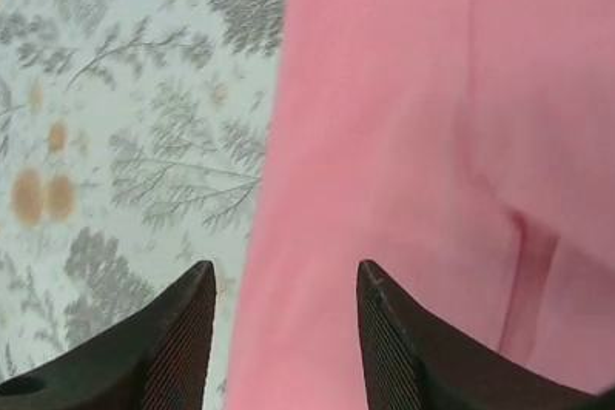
fingers to the pink cloth at x=527, y=119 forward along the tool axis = 7.5 centimetres.
the pink cloth at x=527, y=119 sideways correction = Right: 8.4 centimetres.
